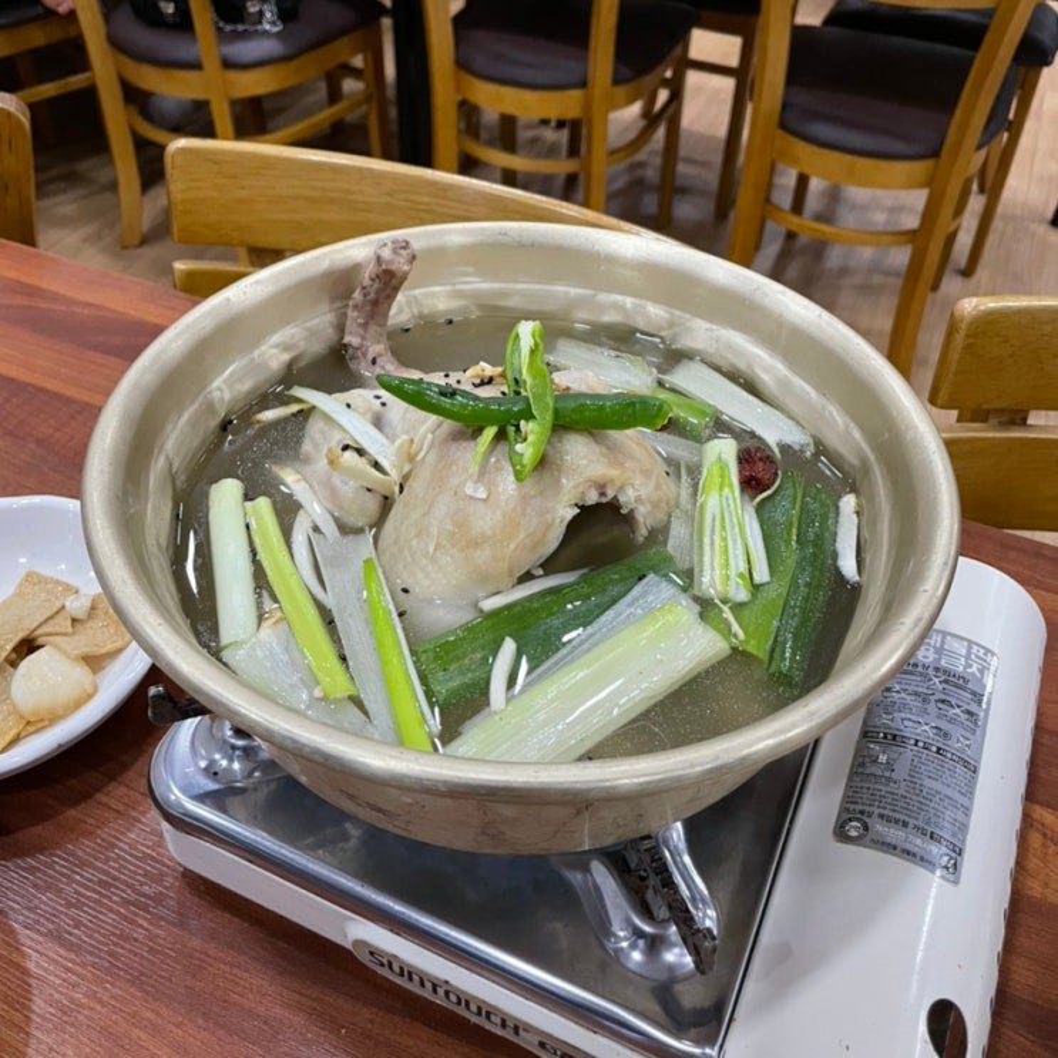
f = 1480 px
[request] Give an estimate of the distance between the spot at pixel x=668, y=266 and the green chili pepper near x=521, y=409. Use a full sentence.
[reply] The real-world distance between the spot at pixel x=668, y=266 and the green chili pepper near x=521, y=409 is approximately 0.135 m.
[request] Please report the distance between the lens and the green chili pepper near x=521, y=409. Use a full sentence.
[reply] Relative to the camera, the green chili pepper near x=521, y=409 sits at a depth of 0.570 m.
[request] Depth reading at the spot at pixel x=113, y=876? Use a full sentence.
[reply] In camera coordinates, the spot at pixel x=113, y=876 has a depth of 0.593 m.
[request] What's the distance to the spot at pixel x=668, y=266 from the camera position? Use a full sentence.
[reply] From the lens, the spot at pixel x=668, y=266 is about 0.664 m away.
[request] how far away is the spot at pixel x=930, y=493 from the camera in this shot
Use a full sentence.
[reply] Measured from the camera, the spot at pixel x=930, y=493 is 0.541 m away.
